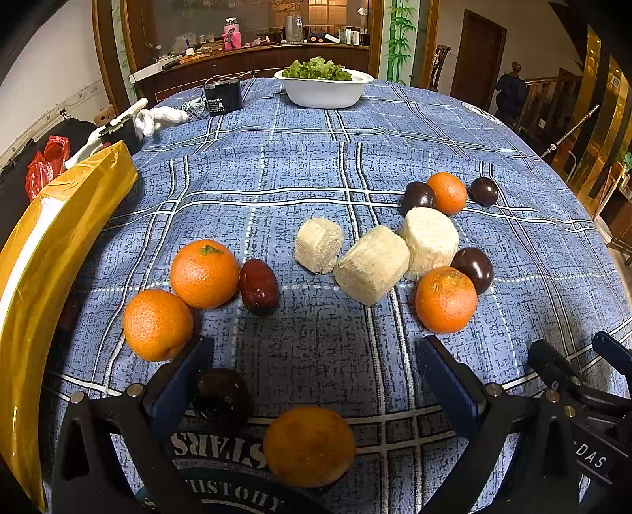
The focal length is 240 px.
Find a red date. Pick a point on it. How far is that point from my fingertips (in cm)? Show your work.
Where the fingertips would meet: at (314, 329), depth ~ 13.1 cm
Red date: at (259, 285), depth ~ 11.5 cm
Ahead = object depth - fingertip depth = 11.5 - 13.1 = -1.6 cm
Right of the fingertips ~ -2.6 cm
Down from the fingertips ~ -2.6 cm
Distance = sqrt(ahead**2 + right**2 + down**2) = sqrt((-1.6)**2 + (-2.6)**2 + (-2.6)**2) = 4.0 cm
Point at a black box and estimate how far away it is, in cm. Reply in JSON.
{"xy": [222, 97], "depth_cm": 27.9}
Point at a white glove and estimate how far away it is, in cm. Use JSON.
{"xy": [157, 118], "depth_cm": 25.3}
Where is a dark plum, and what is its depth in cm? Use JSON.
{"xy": [221, 395], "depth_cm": 8.0}
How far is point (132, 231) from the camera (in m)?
0.15
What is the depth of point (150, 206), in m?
0.17
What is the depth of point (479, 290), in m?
0.12
